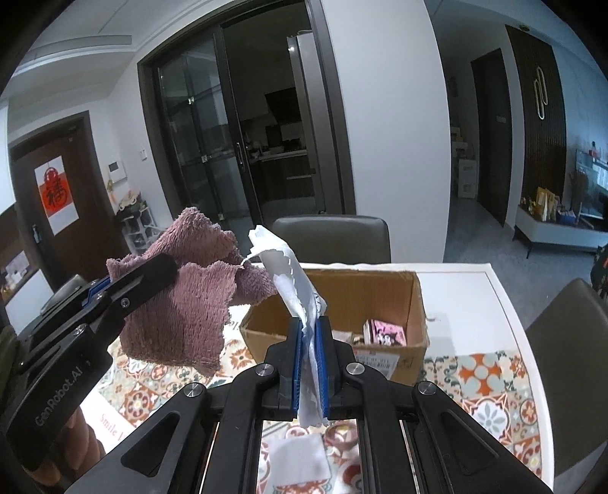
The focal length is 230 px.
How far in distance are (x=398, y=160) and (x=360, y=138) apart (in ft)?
0.80

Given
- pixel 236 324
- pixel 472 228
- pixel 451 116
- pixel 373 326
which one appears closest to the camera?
pixel 373 326

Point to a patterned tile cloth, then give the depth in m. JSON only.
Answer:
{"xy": [490, 384], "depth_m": 0.262}

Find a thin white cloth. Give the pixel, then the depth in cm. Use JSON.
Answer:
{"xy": [282, 274], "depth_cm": 12.8}

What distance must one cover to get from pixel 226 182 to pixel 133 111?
3.838 feet

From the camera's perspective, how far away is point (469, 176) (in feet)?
8.41

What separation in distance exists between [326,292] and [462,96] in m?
3.70

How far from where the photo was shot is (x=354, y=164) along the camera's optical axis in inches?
48.56

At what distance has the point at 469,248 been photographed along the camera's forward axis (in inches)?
70.35

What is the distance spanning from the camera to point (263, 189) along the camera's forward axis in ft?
11.61

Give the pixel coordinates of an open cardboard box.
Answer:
[410, 300]

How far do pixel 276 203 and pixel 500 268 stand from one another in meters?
3.08

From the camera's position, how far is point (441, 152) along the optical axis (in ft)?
3.40

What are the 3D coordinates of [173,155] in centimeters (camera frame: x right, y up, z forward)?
(-111.4, 88.2, 157.4)

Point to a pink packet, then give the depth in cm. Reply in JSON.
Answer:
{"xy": [383, 331], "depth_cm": 35.8}

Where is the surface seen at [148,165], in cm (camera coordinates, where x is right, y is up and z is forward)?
(-137.1, 83.8, 155.8)

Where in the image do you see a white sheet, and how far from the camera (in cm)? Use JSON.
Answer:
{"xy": [300, 461], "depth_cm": 23.9}

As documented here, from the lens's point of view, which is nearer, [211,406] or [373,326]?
[211,406]

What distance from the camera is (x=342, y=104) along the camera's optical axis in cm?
105.1

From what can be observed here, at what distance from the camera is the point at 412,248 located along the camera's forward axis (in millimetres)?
1418

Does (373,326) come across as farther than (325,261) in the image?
No

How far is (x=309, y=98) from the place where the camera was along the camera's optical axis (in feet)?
4.05
